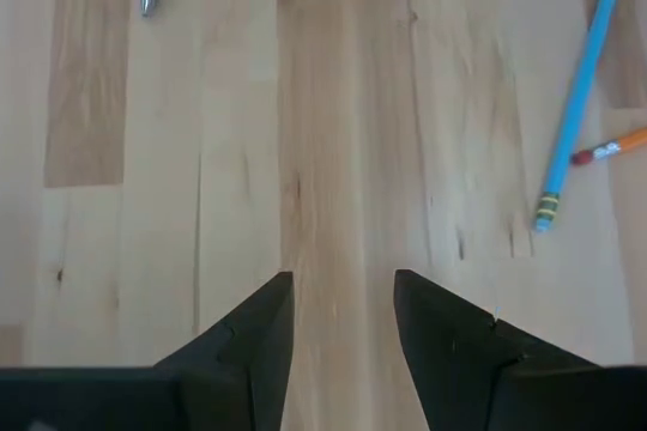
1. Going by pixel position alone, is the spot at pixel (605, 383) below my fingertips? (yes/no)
yes
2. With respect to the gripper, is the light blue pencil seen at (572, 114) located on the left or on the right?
right
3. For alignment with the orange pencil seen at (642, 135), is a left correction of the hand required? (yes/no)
no
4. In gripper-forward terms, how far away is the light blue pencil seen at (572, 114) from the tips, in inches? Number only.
4.6
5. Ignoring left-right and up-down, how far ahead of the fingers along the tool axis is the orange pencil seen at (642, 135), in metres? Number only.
0.108
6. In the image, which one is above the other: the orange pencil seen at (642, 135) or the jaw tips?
the orange pencil seen at (642, 135)
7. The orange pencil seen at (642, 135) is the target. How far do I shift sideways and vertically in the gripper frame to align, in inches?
right: 6.5, up: 1.0
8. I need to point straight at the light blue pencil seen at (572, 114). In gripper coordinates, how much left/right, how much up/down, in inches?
right: 5.1, up: 1.4
